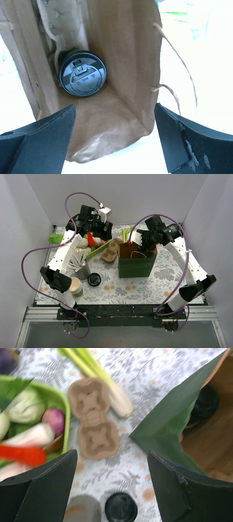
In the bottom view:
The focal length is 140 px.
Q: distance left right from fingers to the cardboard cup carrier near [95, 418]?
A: left by 4.7 cm
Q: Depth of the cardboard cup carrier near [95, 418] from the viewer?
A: 37.5 cm
